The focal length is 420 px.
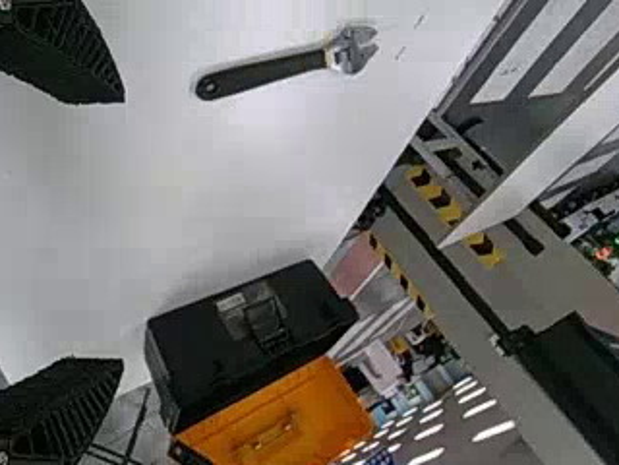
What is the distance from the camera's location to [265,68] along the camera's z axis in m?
0.364

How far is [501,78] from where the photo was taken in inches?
96.94

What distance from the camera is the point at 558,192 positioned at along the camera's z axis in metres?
7.177

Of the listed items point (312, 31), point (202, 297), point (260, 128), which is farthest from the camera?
point (202, 297)

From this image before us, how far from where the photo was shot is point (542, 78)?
277.4 centimetres

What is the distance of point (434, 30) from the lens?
0.472 metres

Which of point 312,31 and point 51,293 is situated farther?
point 51,293

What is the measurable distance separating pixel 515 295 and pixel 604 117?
154.0 centimetres

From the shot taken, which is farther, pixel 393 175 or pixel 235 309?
pixel 393 175

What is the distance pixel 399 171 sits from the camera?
281.9 cm

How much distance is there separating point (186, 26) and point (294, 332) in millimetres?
514

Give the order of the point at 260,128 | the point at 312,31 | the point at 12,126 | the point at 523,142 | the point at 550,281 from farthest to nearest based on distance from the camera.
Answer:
the point at 523,142
the point at 550,281
the point at 260,128
the point at 312,31
the point at 12,126

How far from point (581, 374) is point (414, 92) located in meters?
1.536

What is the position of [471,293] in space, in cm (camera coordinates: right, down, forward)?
(65.6, 25.0, 175.8)

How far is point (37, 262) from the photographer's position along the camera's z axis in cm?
40.2

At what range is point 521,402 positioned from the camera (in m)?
2.568

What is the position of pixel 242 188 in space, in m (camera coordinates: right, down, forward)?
(-0.082, -0.053, 0.507)

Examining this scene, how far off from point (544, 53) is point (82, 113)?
9.350ft

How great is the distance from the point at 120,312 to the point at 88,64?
478 millimetres

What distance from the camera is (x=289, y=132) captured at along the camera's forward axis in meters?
0.472

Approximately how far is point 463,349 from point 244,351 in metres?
2.473

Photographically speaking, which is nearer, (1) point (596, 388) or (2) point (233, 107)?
(2) point (233, 107)

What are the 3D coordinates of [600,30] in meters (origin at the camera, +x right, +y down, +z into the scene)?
(1.805, -1.261, 2.707)
